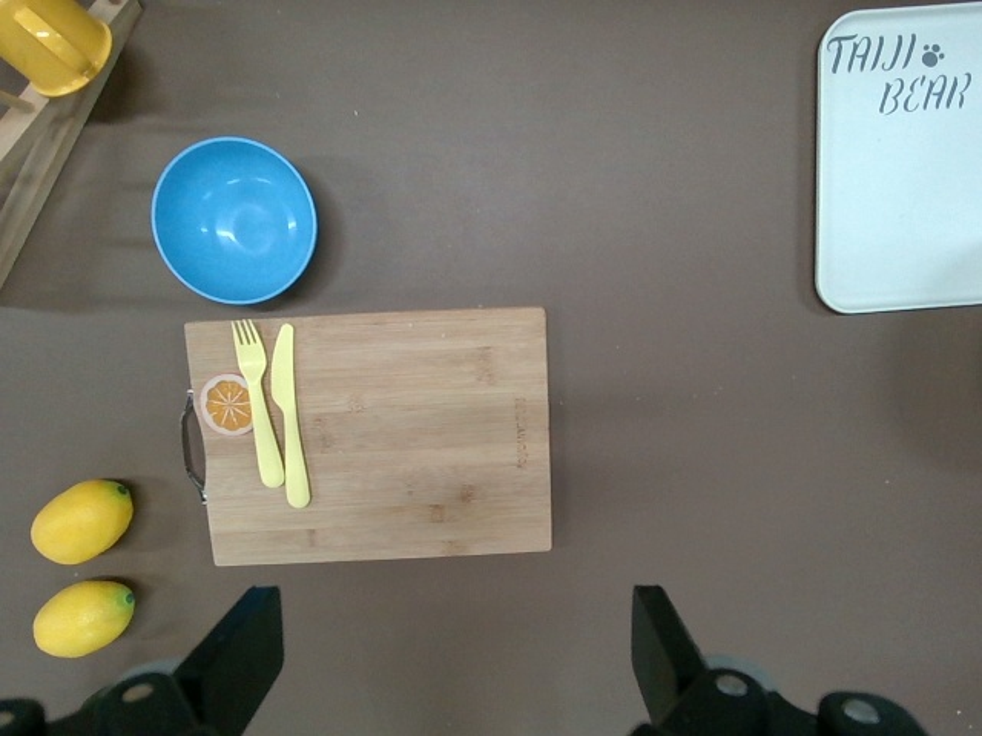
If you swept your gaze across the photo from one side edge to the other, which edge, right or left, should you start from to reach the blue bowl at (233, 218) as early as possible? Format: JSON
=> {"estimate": "left"}
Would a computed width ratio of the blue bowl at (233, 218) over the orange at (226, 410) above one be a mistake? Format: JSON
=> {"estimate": "no"}
